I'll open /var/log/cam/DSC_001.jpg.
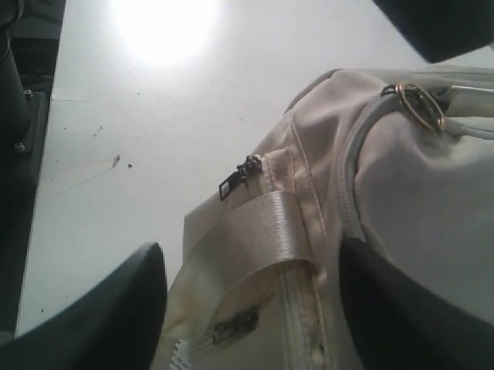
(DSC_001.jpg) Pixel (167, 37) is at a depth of 56 centimeters.
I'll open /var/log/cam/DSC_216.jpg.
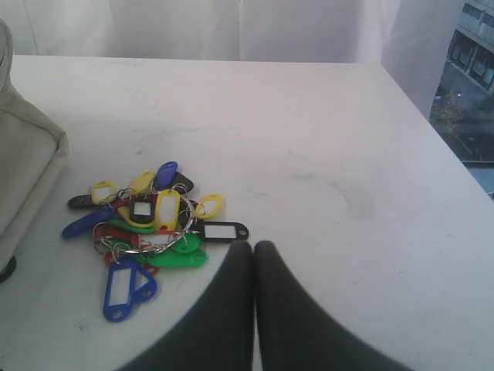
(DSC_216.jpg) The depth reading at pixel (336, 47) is 78 centimeters.
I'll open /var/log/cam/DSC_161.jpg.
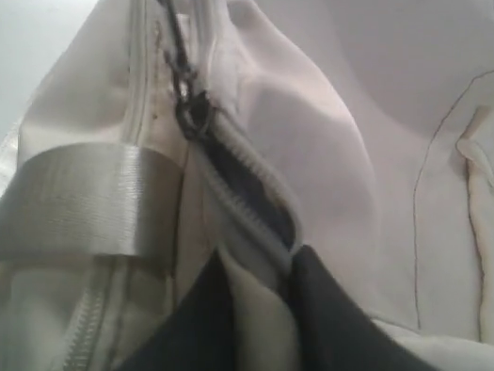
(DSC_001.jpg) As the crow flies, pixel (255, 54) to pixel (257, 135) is 17 centimeters.
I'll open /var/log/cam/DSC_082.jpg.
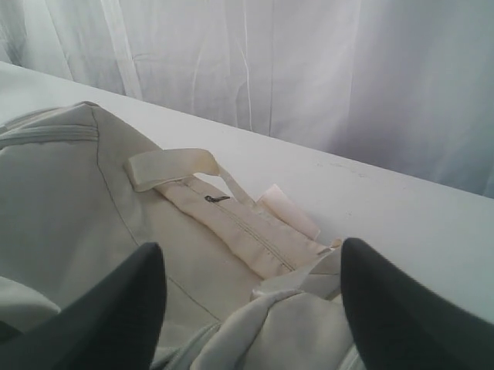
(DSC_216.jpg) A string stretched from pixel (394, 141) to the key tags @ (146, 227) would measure 35 centimeters.
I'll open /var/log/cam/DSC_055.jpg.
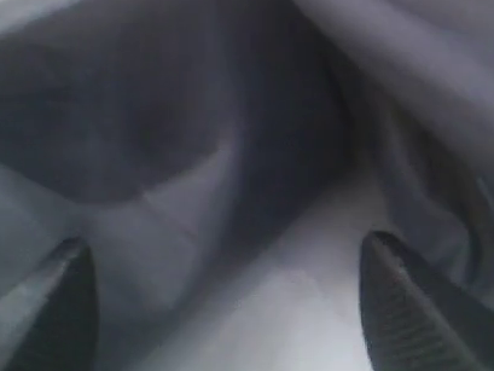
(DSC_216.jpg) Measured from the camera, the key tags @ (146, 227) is 34 centimeters away.
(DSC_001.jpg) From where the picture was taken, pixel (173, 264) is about 34 centimeters away.
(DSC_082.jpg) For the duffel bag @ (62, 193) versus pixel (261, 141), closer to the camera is the duffel bag @ (62, 193).
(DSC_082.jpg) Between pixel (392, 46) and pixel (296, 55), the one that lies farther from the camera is pixel (296, 55).
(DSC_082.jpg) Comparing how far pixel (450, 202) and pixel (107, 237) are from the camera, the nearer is pixel (107, 237).
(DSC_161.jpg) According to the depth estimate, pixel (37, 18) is 37 centimeters from the camera.
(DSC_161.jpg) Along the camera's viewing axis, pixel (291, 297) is 11 centimeters out.
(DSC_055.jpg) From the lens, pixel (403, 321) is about 10 centimeters away.
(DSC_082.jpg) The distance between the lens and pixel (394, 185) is 66 centimeters.
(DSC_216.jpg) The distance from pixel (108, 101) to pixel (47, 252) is 30 centimeters.
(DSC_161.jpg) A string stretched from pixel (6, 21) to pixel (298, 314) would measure 36 centimeters.
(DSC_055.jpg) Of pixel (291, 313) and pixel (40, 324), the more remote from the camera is pixel (291, 313).
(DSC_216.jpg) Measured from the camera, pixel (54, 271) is 31 centimeters away.
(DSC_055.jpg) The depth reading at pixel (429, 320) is 9 centimeters.
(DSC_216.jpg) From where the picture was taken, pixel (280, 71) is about 70 centimeters away.
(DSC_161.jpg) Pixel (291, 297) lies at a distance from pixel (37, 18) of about 35 centimeters.
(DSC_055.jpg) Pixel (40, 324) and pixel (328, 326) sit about 13 centimeters from each other.
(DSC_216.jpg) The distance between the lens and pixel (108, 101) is 57 centimeters.
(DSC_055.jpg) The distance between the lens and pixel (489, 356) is 8 centimeters.
